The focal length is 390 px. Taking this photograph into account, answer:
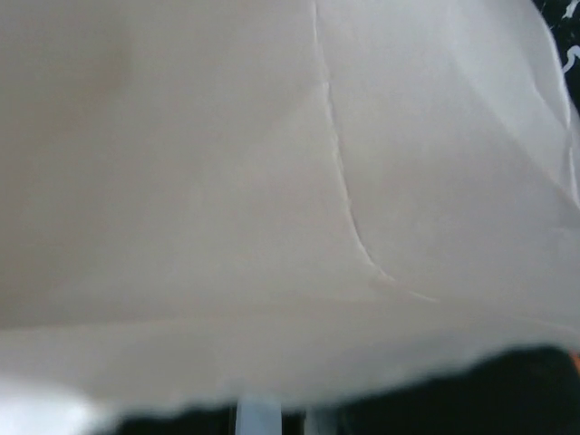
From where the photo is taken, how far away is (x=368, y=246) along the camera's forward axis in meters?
0.126

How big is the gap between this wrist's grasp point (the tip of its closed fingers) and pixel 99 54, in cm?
10.4

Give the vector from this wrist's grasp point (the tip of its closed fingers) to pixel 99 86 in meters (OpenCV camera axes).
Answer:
(-0.064, -0.069, 0.001)

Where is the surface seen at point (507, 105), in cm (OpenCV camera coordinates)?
(6.5, -3.3, 11.7)

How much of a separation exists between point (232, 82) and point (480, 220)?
97mm

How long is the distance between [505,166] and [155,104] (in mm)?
121

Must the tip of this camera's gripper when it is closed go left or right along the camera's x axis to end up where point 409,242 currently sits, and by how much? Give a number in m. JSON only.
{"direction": "right", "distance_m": 0.046}

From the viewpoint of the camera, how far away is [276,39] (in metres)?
0.143

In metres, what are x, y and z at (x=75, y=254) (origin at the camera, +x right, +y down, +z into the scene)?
(-0.071, 0.012, 0.129)

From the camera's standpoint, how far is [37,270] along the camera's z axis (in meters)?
0.127

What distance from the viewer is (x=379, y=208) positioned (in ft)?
0.417

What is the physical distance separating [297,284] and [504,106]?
0.081 meters

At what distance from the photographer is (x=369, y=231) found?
127mm

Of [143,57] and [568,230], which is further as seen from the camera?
[143,57]

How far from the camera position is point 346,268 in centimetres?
12.5

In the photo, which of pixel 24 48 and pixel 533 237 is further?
pixel 24 48

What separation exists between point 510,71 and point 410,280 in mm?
69

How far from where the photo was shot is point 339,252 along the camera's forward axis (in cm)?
12.7

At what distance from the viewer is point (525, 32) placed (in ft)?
0.379

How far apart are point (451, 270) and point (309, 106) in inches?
2.81

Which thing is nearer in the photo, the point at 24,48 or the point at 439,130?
the point at 439,130

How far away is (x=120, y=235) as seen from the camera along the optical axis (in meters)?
0.132

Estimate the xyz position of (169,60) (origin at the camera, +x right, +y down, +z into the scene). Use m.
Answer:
(-0.045, -0.059, 0.148)

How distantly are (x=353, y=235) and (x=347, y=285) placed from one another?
0.054ft
